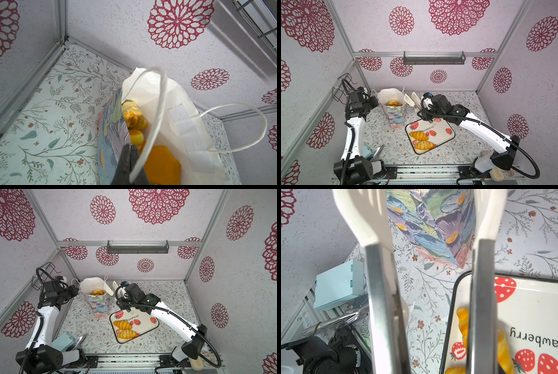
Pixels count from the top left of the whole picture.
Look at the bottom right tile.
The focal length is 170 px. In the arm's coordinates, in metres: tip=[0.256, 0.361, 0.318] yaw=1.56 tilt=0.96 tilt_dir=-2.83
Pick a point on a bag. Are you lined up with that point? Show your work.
Bag: pixel (434, 212)
Going straight down, the gripper lands at: (436, 355)
Error right in the image ≈ -0.034 m
Error up in the image ≈ 0.147 m
Image right, in the arm's axes = (cos(yaw), sin(yaw)) = (cos(1.56), sin(1.56)) = (0.011, 1.000)
Image up, in the arm's axes = (-sin(yaw), cos(yaw)) = (-1.000, 0.011)
Move = error right × image right + error up × image up = -0.034 × (0.011, 1.000) + 0.147 × (-1.000, 0.011) = (-0.147, -0.032) m
New position = tip + move = (0.256, 0.361) + (-0.147, -0.032) = (0.109, 0.329) m
Distance to move = √((-0.147)² + (-0.032)²) = 0.150 m
Lined up (within 0.02 m)? 0.150 ≥ 0.02, so no
